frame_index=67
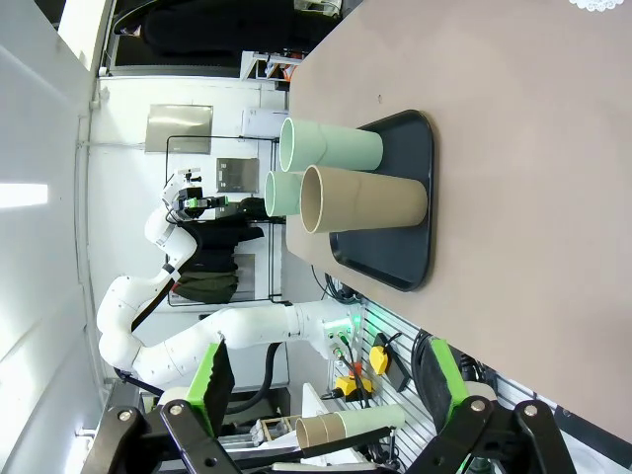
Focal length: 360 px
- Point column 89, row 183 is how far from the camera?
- 3.65 m
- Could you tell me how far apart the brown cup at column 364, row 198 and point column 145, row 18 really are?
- 2.28 m
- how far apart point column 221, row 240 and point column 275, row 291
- 1.02 m
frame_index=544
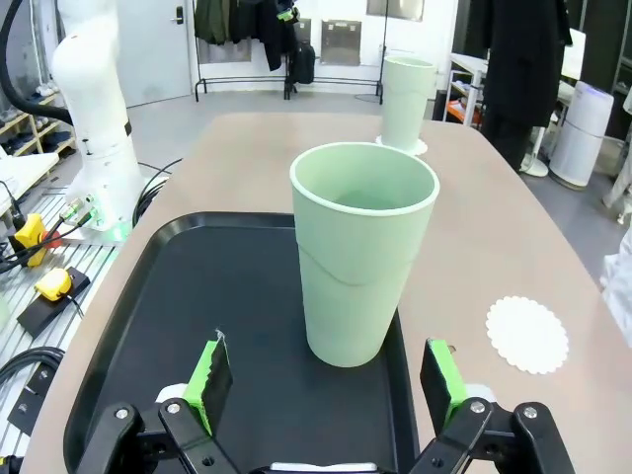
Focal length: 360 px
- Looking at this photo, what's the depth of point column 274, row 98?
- 3.55 m
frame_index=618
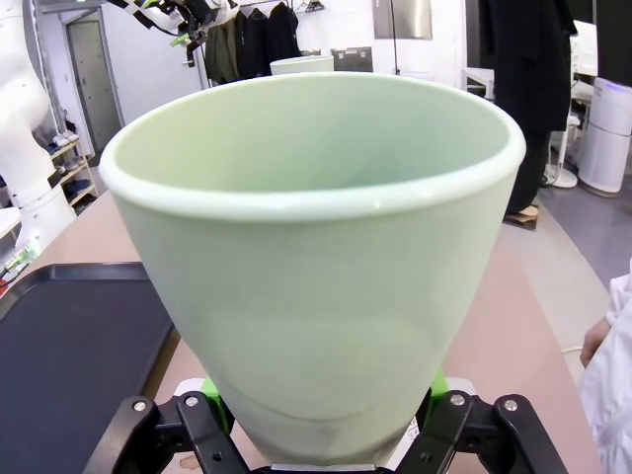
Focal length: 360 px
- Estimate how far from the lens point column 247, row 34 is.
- 3.01 m
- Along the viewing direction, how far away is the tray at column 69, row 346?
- 0.25 m
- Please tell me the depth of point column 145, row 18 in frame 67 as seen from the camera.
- 1.78 m
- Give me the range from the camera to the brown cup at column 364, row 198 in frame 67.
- 0.43 m
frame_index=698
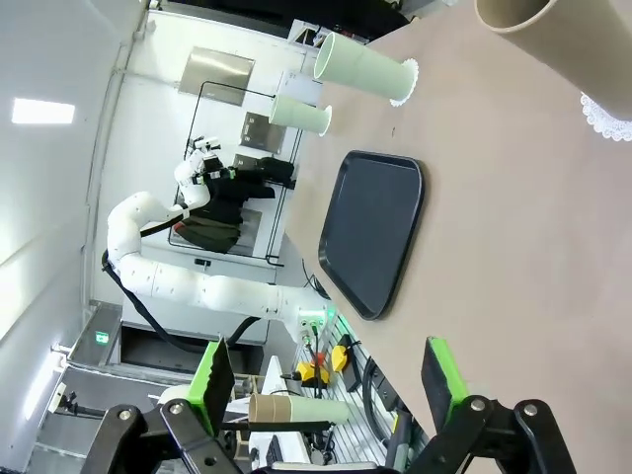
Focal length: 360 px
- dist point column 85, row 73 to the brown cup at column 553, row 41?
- 3.71 m
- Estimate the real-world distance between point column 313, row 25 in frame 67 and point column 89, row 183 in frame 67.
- 3.19 m
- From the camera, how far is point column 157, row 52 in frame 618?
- 3.25 m
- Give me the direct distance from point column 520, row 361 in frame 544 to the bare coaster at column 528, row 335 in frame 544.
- 0.04 m
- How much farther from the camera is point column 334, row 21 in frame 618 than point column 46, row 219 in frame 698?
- 0.50 m
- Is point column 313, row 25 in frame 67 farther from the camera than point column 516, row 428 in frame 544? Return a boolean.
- true
